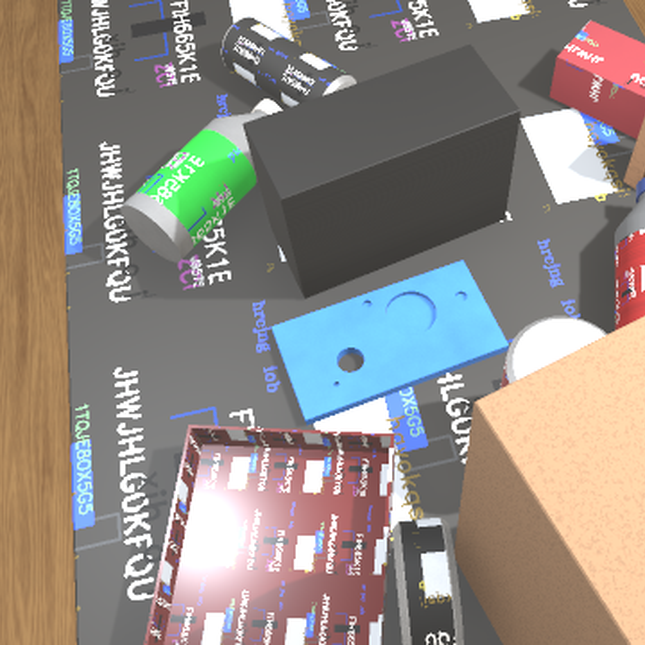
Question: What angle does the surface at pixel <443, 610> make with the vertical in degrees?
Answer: 63 degrees

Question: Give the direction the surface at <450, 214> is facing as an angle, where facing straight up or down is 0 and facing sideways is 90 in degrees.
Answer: 90 degrees

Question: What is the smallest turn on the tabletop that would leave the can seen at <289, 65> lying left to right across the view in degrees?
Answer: 43 degrees

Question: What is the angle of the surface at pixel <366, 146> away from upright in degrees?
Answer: 90 degrees

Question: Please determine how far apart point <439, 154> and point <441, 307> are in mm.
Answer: 123 mm

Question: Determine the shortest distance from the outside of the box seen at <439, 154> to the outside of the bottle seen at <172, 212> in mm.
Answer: 29 mm

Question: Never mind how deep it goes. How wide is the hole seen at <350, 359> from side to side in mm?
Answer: 21 mm

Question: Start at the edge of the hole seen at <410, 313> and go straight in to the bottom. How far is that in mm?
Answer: 5 mm

